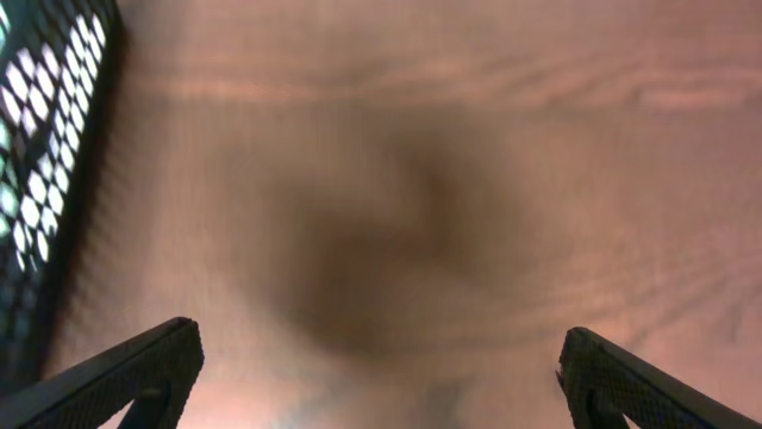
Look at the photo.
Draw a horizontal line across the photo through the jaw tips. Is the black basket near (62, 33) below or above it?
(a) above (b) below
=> (a) above
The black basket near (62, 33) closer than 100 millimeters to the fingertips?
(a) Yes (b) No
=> (b) No
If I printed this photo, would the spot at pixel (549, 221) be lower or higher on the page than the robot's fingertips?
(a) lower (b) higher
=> (b) higher
